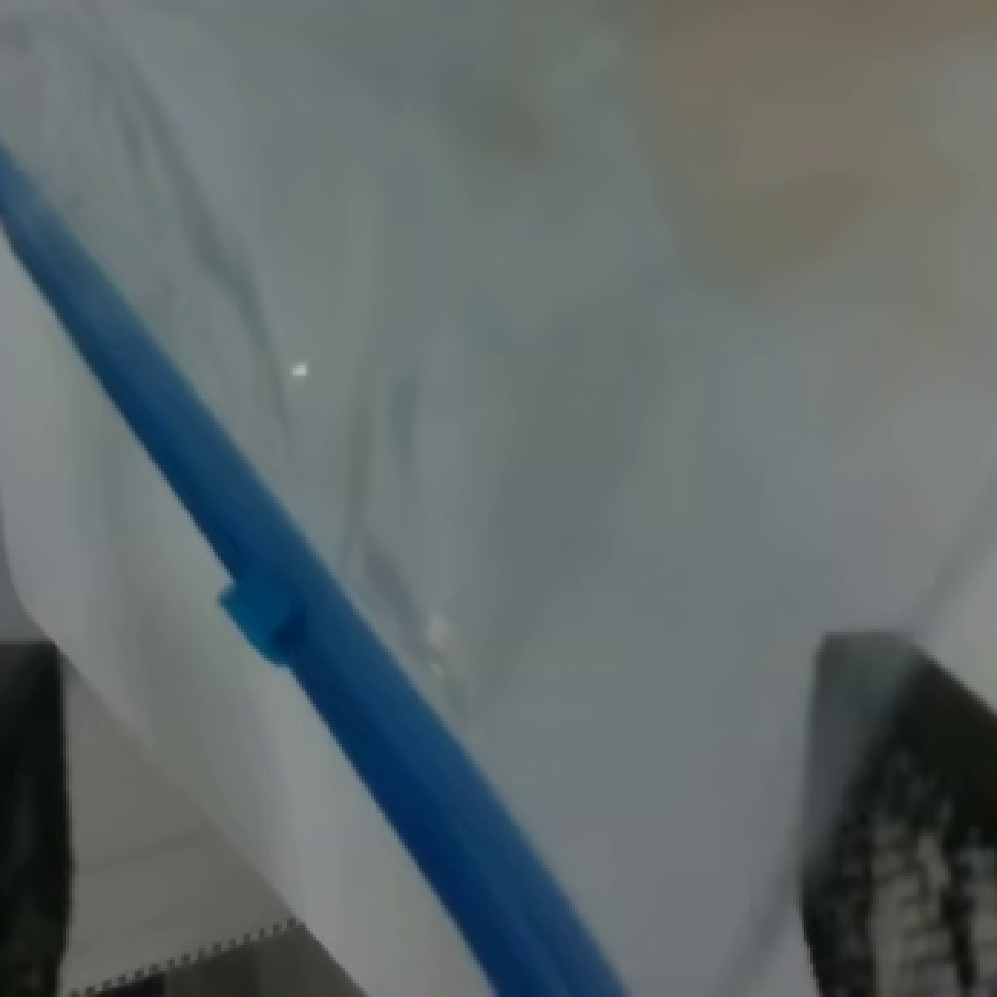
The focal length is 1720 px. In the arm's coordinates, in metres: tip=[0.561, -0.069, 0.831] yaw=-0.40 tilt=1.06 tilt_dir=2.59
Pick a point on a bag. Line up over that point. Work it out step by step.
Bag: at (613, 337)
Where the gripper would land: right of the picture
Error right in the picture ≈ -0.126 m
Error up in the picture ≈ -0.015 m
Picture right, in the arm's axes = (cos(yaw), sin(yaw)) = (cos(-0.40), sin(-0.40)) = (0.921, -0.389)
Picture up, in the arm's axes = (-sin(yaw), cos(yaw)) = (0.389, 0.921)
Move = error right * picture right + error up * picture up = -0.126 * (0.921, -0.389) + (-0.015) * (0.389, 0.921) = (-0.122, 0.035) m
Target = tip + move = (0.561, -0.069) + (-0.122, 0.035) = (0.439, -0.034) m
Length of the move = sqrt((-0.122)^2 + 0.035^2) = 0.127 m
Lined up before moving (within 0.02 m)? 0.127 >= 0.02, so no
